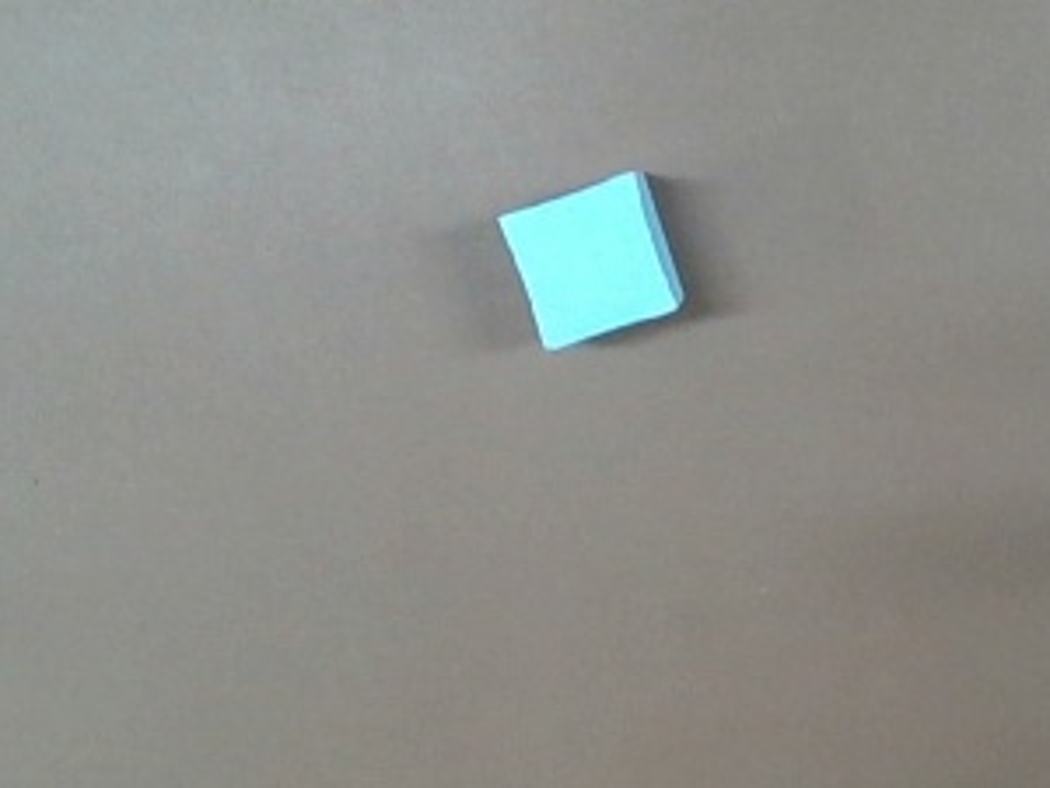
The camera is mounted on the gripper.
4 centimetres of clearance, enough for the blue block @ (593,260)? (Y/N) N.
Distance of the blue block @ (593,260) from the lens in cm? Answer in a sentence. The photo places the blue block @ (593,260) at a depth of 56.2 centimetres.
